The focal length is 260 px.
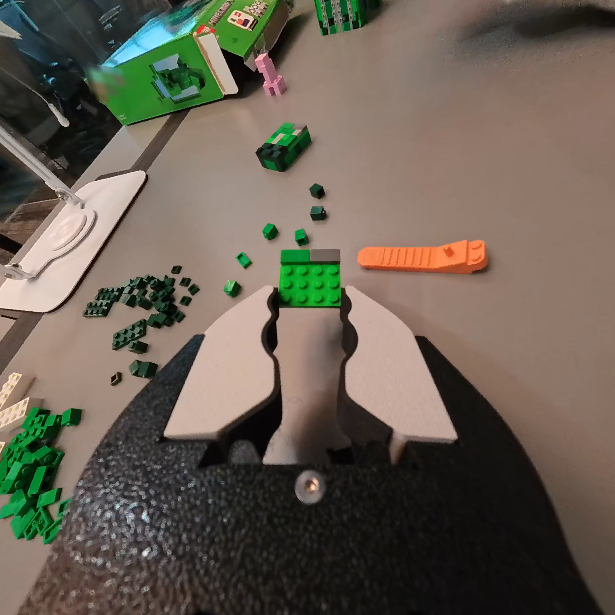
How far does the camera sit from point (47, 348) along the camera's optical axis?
0.26 m

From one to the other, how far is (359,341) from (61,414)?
26.0 centimetres

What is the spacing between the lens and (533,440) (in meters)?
0.11

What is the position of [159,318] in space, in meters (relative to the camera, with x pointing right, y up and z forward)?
(-0.120, -0.009, 0.211)

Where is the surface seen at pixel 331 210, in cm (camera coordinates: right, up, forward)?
(2.0, 8.0, 21.3)

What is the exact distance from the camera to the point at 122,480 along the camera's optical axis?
5.4 cm

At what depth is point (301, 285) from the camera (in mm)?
132

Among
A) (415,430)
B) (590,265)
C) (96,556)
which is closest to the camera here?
(96,556)

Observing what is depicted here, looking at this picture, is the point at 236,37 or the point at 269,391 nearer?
the point at 269,391

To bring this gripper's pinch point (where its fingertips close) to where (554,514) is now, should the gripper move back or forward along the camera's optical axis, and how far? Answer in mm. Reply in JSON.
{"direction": "back", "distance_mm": 94}

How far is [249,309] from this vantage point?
10.8 centimetres

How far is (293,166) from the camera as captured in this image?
0.851 feet

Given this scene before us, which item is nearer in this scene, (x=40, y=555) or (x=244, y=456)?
(x=244, y=456)

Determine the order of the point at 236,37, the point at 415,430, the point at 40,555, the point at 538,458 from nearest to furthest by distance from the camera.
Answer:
the point at 415,430
the point at 538,458
the point at 40,555
the point at 236,37

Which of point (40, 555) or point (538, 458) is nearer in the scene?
point (538, 458)

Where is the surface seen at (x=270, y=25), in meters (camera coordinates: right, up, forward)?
(-0.053, 0.411, 0.376)

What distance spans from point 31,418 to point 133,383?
0.298 feet

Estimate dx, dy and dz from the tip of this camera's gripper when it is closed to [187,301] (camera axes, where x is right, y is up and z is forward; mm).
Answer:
(-101, -4, 73)

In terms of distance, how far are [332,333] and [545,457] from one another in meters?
0.11

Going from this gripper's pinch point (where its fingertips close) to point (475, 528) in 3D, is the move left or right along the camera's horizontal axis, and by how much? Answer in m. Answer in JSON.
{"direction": "right", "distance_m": 0.029}

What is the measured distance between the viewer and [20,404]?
215 mm

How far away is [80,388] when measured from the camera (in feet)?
0.71

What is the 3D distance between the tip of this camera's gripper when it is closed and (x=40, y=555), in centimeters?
23.2

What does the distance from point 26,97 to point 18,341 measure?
3.36 m

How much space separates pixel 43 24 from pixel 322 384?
4.05 metres

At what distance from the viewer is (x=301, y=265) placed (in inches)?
5.48

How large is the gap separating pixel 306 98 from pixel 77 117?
132.98 inches
